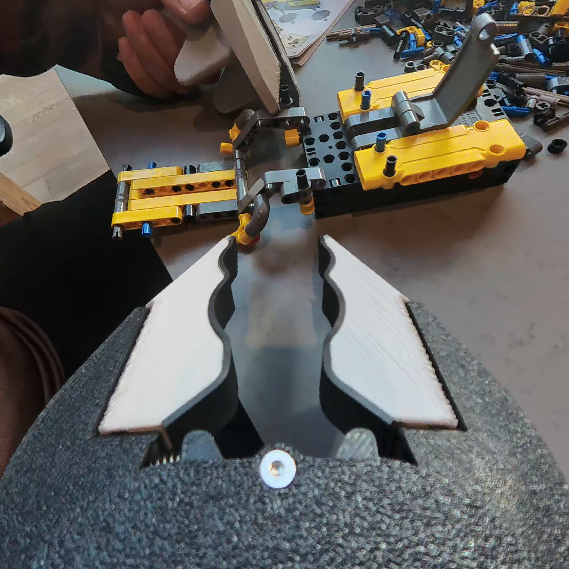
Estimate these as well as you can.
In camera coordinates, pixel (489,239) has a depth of 158 millimetres.
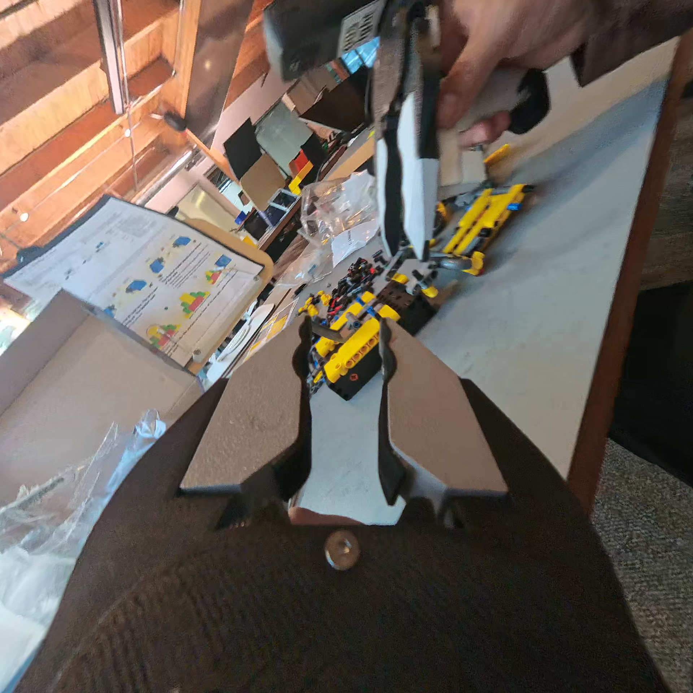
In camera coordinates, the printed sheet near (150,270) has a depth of 590 millimetres.
